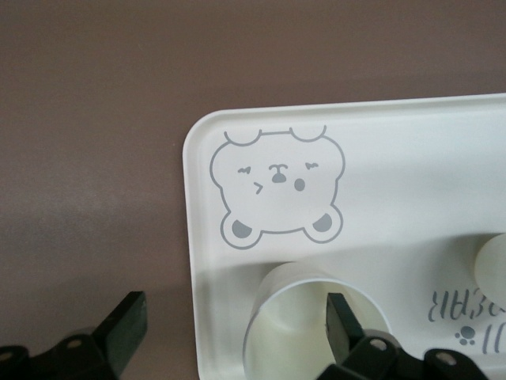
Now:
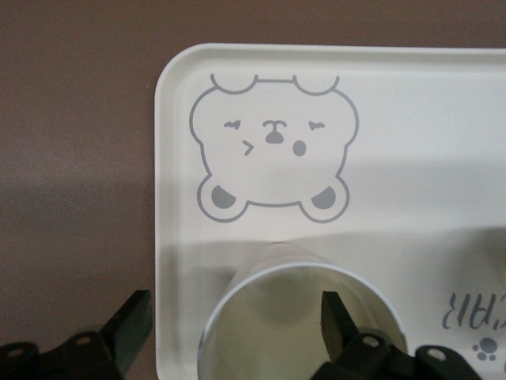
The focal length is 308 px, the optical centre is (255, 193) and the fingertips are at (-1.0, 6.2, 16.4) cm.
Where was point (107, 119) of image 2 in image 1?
[144, 171]
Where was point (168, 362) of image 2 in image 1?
[207, 369]
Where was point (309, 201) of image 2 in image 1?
[311, 226]
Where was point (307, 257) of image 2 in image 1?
[314, 274]
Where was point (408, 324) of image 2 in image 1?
[400, 322]
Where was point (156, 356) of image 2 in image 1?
[198, 364]
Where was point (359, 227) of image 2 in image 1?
[353, 244]
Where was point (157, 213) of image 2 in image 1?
[191, 247]
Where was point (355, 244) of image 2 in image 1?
[351, 258]
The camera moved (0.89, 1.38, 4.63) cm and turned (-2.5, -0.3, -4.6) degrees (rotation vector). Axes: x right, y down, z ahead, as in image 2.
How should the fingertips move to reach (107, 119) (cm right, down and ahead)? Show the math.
Match in image 1: (144, 171)
Lens distortion: small
Without the rotation = (144, 171) rotated by (2.5, 0.3, 4.6) degrees = (148, 149)
Shift in x = 148 − 107 = 41 px
Pixels from centre = 148 − 255 = -107 px
Depth = (focal length × move right − pixels from centre × move ahead) / shift = (308 × 0.89 − (-107) × 4.63) / 41 = (274.12 − (-495.41)) / 41 = 769.53 / 41 = 18.8 cm
Right of the camera = (x − centre x) × depth / focal length = (107 − 255) × 18.8 / 308 = -9.0 cm
Down from the camera = (y − centre y) × depth / focal length = (119 − 193) × 18.8 / 308 = -4.5 cm
Offset = (right, down, depth) − fingertips = (-9.0, -4.5, 18.8) − (-1.0, 6.2, 16.4) = (-8.0, -10.7, 2.4) cm
Between the fingers? no
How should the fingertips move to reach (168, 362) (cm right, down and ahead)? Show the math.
Match in image 1: (207, 369)
Lens distortion: small
Without the rotation = (207, 369) rotated by (2.5, 0.3, 4.6) degrees = (197, 347)
Shift in x = 197 − 168 = 29 px
Pixels from centre = 197 − 255 = -58 px
Depth = (focal length × move right − pixels from centre × move ahead) / shift = (308 × 0.89 − (-58) × 4.63) / 29 = (274.12 − (-268.54)) / 29 = 542.66 / 29 = 18.7 cm
Right of the camera ≈ -5.4 cm
Down from the camera ≈ 10.4 cm
Offset = (right, down, depth) − fingertips = (-5.4, 10.4, 18.7) − (-1.0, 6.2, 16.4) = (-4.4, 4.2, 2.3) cm
Between the fingers? no
